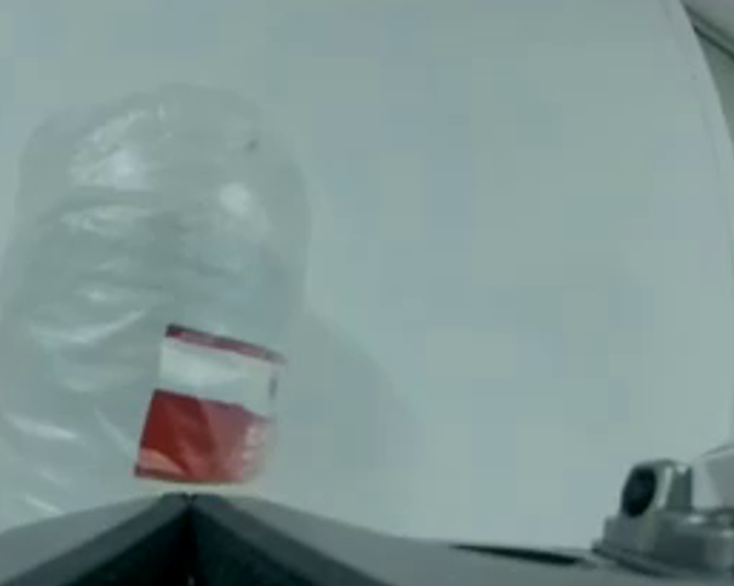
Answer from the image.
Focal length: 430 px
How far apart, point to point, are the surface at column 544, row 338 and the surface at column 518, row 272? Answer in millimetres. Around 100 mm.
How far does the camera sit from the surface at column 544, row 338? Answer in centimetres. 65.6 cm, roughly.
